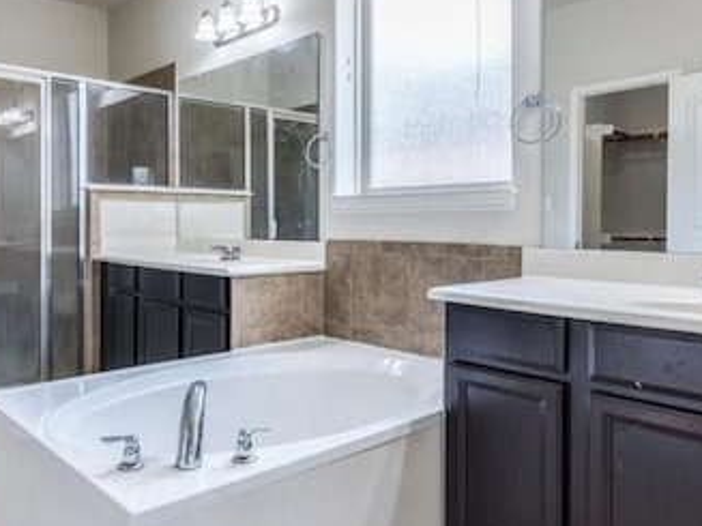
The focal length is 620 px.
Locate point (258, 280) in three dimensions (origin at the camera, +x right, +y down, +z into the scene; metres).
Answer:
(-0.39, 0.07, 2.51)

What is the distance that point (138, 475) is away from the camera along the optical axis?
48.0 inches

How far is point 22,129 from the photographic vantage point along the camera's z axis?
3003 mm

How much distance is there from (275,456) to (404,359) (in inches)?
41.0

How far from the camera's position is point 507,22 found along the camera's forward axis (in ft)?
7.03

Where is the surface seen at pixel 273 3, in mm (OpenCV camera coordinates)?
(-382, -1257, 2897)

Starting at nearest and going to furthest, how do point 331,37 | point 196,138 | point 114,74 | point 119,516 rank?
1. point 119,516
2. point 331,37
3. point 196,138
4. point 114,74

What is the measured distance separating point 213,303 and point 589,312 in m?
1.50

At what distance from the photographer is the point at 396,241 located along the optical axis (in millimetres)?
2489

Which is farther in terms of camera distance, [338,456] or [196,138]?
[196,138]

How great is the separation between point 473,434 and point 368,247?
104 centimetres

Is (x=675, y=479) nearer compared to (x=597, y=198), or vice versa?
(x=675, y=479)

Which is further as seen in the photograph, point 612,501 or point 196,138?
point 196,138

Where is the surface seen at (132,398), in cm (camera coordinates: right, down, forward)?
(-68, 41, 188)

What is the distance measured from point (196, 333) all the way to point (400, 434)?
1.23m

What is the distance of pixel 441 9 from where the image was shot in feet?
7.70

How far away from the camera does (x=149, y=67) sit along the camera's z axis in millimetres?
3766

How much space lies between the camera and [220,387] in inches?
83.5

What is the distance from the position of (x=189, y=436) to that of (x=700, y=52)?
1.65 meters

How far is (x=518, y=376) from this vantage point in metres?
1.61

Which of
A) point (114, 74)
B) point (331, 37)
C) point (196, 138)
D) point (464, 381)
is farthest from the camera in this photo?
point (114, 74)

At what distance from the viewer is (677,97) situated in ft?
5.92

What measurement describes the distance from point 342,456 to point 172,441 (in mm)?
749
